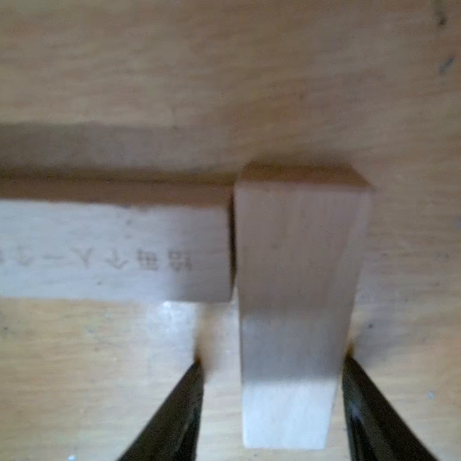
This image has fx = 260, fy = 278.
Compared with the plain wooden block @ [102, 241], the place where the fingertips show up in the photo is lower.
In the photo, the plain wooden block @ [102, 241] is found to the left of the gripper.
